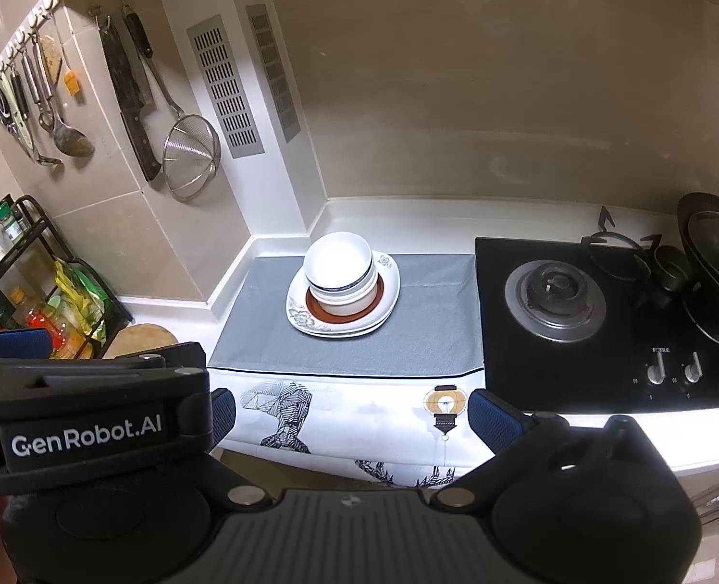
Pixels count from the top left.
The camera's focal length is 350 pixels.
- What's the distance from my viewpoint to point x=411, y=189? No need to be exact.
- ~832 millimetres.
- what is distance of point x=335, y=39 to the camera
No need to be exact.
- ~601 millimetres.
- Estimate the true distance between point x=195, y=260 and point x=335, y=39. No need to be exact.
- ~533 millimetres.
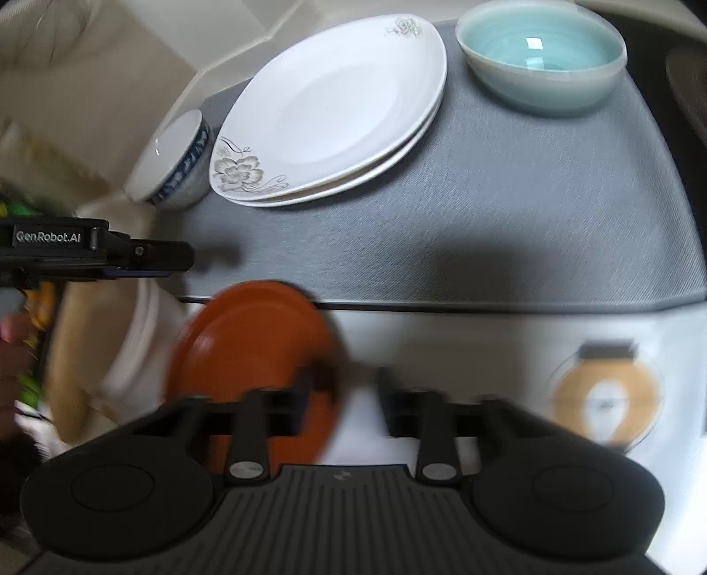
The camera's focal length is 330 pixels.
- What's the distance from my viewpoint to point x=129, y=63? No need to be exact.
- ~283 millimetres.
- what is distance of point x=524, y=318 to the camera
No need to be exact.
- ~146 millimetres.
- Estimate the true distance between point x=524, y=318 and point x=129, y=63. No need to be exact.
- ~511 millimetres.
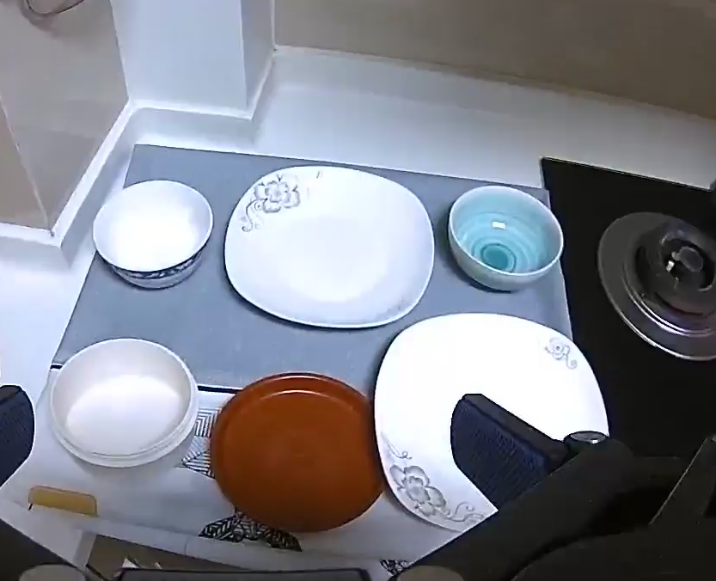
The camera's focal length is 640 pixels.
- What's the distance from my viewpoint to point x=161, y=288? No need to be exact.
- ~625 millimetres.
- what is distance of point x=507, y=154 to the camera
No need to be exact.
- ~805 millimetres.
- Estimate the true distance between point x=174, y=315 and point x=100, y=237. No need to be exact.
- ~107 millimetres.
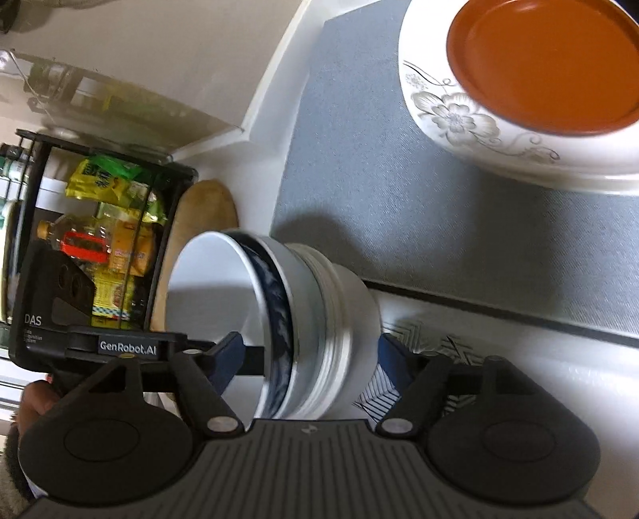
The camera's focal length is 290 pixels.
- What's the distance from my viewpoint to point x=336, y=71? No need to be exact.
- ~249 millimetres.
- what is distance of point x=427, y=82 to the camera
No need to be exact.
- ~157 millimetres.
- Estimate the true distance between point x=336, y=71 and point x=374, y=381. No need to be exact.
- ~274 millimetres.
